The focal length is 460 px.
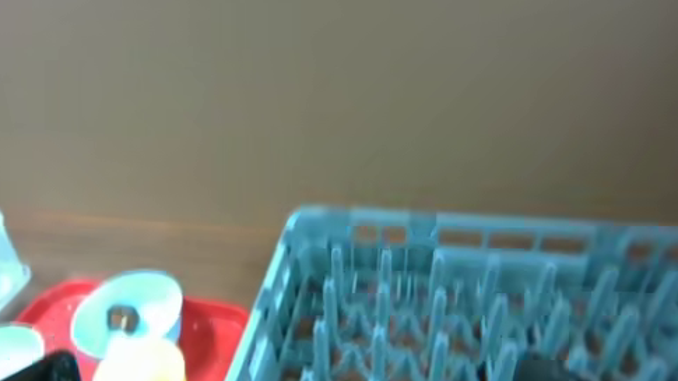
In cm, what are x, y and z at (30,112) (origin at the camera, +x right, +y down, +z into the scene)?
(-45.6, -11.6, 63.0)

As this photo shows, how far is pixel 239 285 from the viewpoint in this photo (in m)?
0.568

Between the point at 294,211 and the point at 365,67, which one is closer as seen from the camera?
the point at 365,67

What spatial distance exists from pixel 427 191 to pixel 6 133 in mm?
639

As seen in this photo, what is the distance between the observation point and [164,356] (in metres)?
0.384

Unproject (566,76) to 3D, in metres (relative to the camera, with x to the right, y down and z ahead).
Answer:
(0.245, -0.123, 0.518)

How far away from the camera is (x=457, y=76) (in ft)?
1.745

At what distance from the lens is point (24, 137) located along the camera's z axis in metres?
0.655

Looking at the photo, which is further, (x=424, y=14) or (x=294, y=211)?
(x=294, y=211)

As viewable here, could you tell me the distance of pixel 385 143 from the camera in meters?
0.586

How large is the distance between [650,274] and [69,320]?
2.148 ft

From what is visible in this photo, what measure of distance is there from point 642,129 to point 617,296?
19.0 centimetres

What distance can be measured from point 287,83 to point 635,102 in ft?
1.270

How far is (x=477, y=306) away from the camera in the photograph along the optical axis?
50.8cm

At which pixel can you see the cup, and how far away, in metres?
(143, 377), 0.389 metres

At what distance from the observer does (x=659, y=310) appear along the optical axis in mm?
466

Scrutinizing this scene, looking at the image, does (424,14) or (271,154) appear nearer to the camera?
(424,14)

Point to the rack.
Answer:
(482, 323)

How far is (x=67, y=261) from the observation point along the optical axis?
61.3 cm
